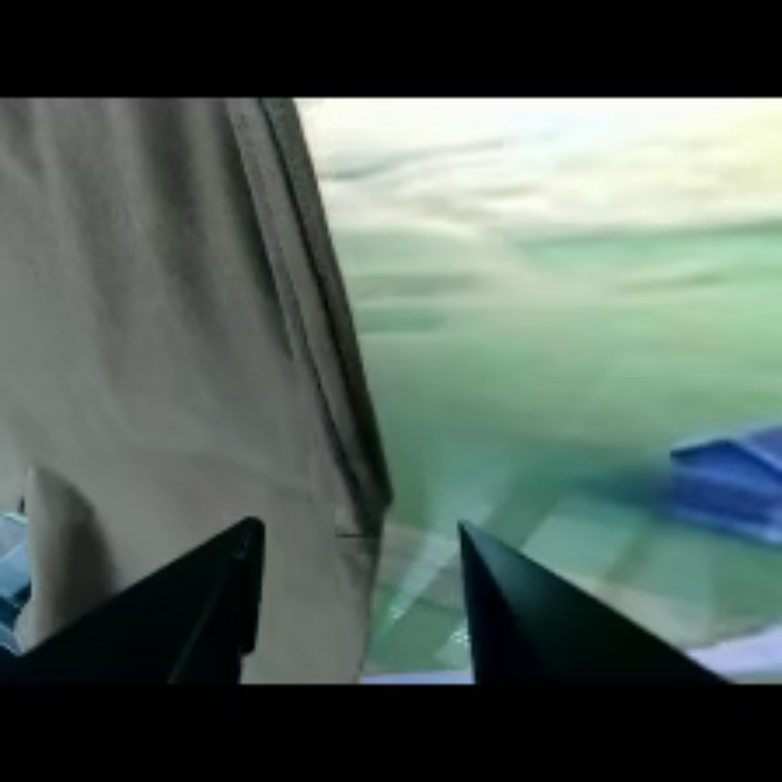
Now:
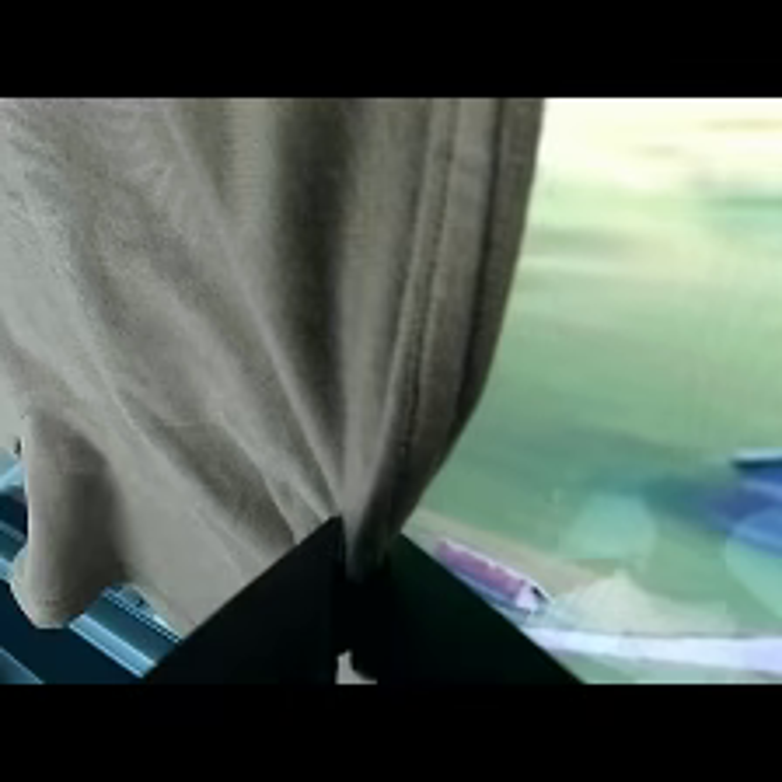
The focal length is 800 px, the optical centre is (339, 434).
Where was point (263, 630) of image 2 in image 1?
on the gripper
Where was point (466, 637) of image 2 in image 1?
on the gripper
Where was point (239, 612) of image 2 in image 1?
on the gripper
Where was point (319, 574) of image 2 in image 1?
on the gripper
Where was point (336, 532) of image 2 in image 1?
on the gripper
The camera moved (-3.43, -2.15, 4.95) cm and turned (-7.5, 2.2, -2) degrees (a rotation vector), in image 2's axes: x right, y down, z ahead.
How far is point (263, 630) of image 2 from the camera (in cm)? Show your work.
Match in image 1: it moves with the camera, so can't triangulate
Depth by eye ≈ 11.3 cm
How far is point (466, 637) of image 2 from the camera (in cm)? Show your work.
Match in image 1: it moves with the camera, so can't triangulate
Depth by eye ≈ 10.7 cm
